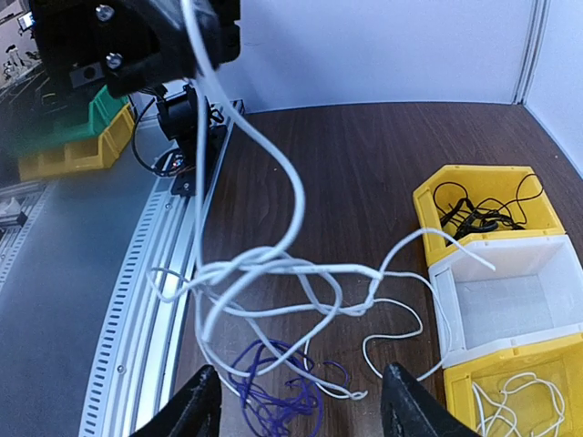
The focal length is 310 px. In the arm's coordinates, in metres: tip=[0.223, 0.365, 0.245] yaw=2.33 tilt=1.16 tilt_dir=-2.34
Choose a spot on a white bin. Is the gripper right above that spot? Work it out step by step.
White bin: at (526, 302)
Where the gripper would land: (323, 425)
Error right in the picture ≈ 0.267 m
Error up in the picture ≈ 0.102 m
Picture right, in the arm's axes = (cos(yaw), sin(yaw)) = (cos(2.33), sin(2.33)) = (-0.688, 0.725)
Picture up, in the arm's axes = (-sin(yaw), cos(yaw)) = (-0.725, -0.688)
Move = error right × picture right + error up × picture up = 0.267 × (-0.688, 0.725) + 0.102 × (-0.725, -0.688) = (-0.258, 0.123) m
Target = tip + move = (0.223, 0.365) + (-0.258, 0.123) = (-0.035, 0.488) m
Length of the move = √((-0.258)² + 0.123²) = 0.286 m
Lined up (within 0.02 m)? 0.286 ≥ 0.02, so no
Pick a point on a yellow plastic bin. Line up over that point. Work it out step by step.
Yellow plastic bin: at (485, 181)
Where the gripper would land: (323, 425)
Error right in the picture ≈ 0.242 m
Error up in the picture ≈ 0.261 m
Picture right, in the arm's axes = (cos(yaw), sin(yaw)) = (cos(2.33), sin(2.33)) = (-0.688, 0.725)
Picture up, in the arm's axes = (-sin(yaw), cos(yaw)) = (-0.725, -0.688)
Move = error right × picture right + error up × picture up = 0.242 × (-0.688, 0.725) + 0.261 × (-0.725, -0.688) = (-0.356, -0.004) m
Target = tip + move = (0.223, 0.365) + (-0.356, -0.004) = (-0.133, 0.361) m
Length of the move = √((-0.356)² + (-0.004)²) = 0.356 m
Lined up before the move (within 0.02 m)? 0.356 ≥ 0.02, so no
